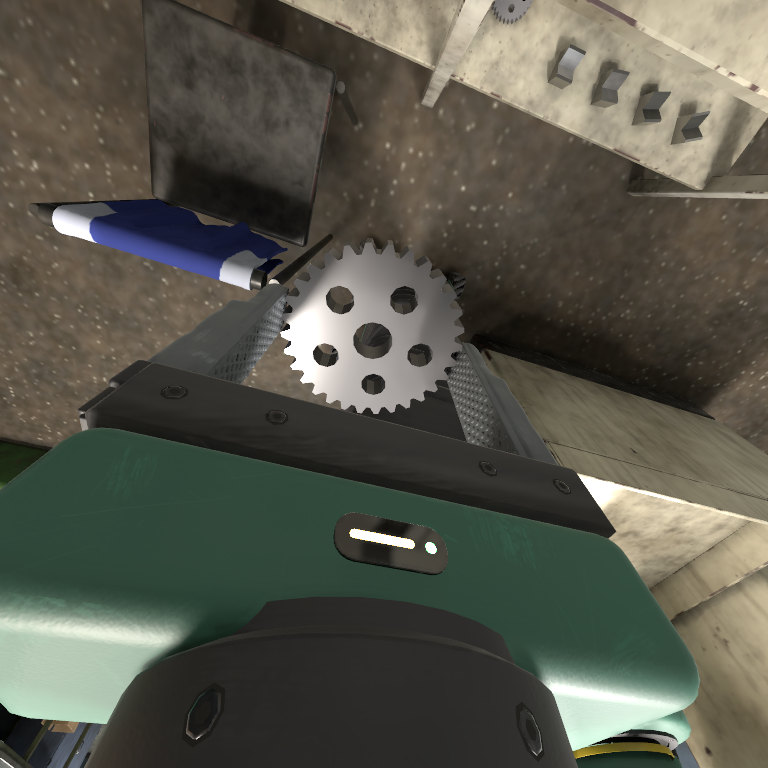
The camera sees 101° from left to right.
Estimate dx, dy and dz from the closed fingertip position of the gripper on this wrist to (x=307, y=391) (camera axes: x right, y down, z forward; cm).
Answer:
(-41.7, 7.0, 156.2)

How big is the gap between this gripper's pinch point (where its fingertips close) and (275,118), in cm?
88.2

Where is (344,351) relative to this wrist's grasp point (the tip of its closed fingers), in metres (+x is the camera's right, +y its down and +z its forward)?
(-0.016, 0.011, -0.007)

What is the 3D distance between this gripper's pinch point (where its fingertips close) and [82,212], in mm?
741

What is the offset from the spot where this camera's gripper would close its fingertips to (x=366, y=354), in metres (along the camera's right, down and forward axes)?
(-0.004, 0.012, -0.001)

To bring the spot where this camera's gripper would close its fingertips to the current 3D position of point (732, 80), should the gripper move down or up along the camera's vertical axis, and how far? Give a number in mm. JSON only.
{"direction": "up", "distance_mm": 390}

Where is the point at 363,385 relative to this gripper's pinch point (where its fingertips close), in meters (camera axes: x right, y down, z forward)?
(-0.006, 0.030, 0.010)

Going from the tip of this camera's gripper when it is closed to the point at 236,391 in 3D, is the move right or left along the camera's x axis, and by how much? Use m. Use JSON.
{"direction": "left", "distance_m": 0.027}

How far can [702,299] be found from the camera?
4.841 ft

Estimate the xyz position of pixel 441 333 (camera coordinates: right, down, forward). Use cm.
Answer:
(3.1, -2.7, 17.1)

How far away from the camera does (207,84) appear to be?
2.398 feet

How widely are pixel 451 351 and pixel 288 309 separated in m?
0.092

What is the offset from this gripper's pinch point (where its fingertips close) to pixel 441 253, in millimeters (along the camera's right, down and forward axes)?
(257, -539, 1188)

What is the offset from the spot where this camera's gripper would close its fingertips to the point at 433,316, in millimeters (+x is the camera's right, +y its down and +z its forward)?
(33, -7, -17)

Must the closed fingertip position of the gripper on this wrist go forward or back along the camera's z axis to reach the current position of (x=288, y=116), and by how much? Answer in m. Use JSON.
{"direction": "forward", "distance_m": 0.577}

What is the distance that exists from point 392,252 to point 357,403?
0.090m

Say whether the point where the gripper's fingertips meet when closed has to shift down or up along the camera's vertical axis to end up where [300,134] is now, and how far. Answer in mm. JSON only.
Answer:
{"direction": "up", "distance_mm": 588}

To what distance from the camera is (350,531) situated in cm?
4.9

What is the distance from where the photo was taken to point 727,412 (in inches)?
71.60
